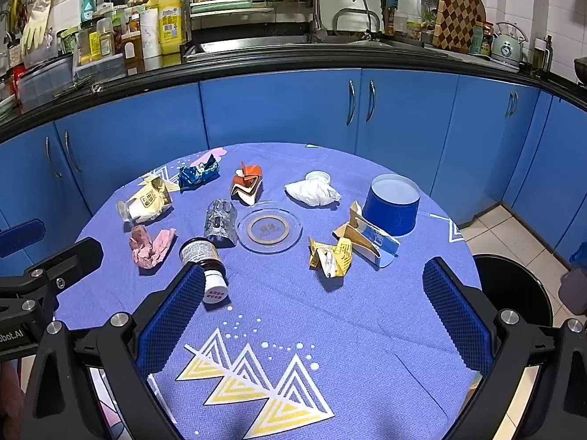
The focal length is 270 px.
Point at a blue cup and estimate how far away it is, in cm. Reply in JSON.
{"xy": [390, 208], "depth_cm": 33.3}
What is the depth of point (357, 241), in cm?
32.3
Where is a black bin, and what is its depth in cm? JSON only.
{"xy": [508, 284], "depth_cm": 38.5}
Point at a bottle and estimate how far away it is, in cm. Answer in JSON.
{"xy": [170, 1], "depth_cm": 60.6}
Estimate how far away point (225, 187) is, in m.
0.429
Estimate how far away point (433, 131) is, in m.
0.797
